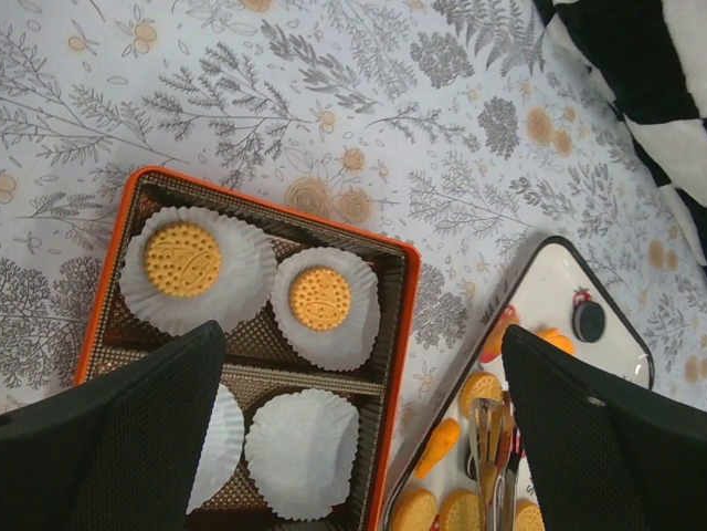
Relative to the gripper, is the white paper cup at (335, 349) positioned on the left or the right in this image?
=> left
For the white paper cup to reach the golden cookie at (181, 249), which vertical direction in the image does it need to move?
=> up
The golden cookie is where the white paper cup has to end up. Which way does it move, left or right?
=> left
Does pushing the gripper 20cm ahead make its fingertips undershoot the white paper cup?
=> nope
